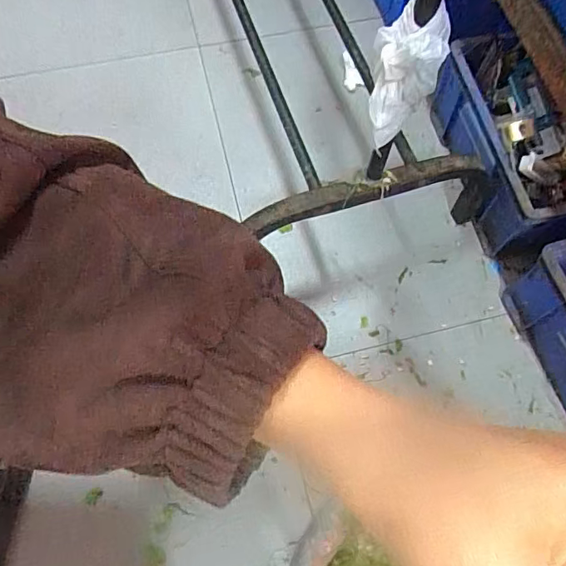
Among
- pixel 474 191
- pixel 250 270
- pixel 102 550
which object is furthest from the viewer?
pixel 474 191

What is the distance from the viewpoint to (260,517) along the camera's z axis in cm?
62.5

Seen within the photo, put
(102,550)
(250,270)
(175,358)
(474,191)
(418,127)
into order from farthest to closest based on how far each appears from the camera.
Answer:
1. (418,127)
2. (474,191)
3. (102,550)
4. (250,270)
5. (175,358)

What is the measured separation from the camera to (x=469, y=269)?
2.482 feet

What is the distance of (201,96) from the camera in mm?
932

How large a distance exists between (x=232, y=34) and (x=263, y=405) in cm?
88.9

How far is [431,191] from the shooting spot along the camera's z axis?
0.790m

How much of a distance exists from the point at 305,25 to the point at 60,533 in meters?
0.879

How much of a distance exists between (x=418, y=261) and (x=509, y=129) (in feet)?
0.725

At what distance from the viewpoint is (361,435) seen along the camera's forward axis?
168 millimetres

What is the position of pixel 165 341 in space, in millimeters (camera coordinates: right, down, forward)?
(-36, 18, 161)

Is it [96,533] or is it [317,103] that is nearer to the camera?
[96,533]

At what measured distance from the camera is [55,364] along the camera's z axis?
162 millimetres

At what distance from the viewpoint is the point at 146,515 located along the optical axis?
0.622 m

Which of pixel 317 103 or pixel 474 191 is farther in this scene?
pixel 317 103

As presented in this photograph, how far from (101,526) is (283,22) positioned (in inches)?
33.68

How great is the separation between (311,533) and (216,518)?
0.285m

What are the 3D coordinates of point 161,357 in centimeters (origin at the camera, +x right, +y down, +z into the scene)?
(-3.8, 2.3, 16.3)

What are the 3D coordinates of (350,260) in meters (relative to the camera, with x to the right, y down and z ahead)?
(0.101, -0.034, 0.770)

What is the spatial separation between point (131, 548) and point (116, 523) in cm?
3.4

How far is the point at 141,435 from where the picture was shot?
0.558ft

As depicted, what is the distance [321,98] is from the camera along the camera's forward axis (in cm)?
85.7

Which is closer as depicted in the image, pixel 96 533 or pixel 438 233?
pixel 96 533
